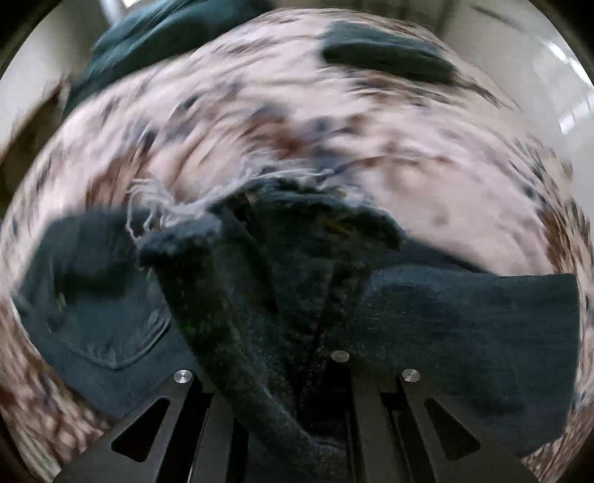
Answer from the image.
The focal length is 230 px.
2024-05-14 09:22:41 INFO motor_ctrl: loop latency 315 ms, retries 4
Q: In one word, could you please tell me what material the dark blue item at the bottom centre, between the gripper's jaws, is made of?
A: Denim
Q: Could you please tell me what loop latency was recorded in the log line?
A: The recorded loop latency was 315 ms.
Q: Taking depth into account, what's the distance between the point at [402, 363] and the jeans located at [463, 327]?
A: 4.8 centimeters
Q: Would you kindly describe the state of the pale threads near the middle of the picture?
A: Frayed and loose
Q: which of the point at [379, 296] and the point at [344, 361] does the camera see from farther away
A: the point at [379, 296]
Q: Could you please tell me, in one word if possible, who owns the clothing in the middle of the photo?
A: Unknown
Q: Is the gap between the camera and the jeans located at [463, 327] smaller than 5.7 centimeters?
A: no
